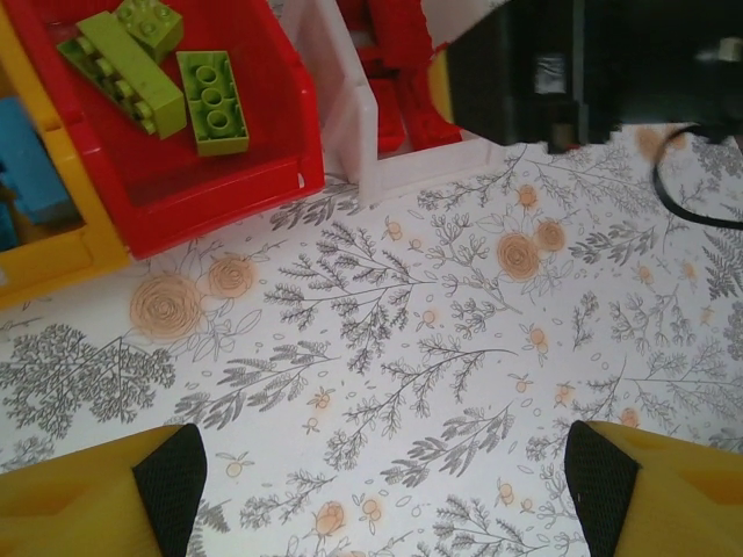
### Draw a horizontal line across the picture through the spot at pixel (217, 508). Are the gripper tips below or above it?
Above.

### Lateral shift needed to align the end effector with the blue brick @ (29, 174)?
7.1 inches left.

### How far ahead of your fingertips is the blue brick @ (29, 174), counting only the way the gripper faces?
6.3 inches.

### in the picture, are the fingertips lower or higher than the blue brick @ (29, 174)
Lower.

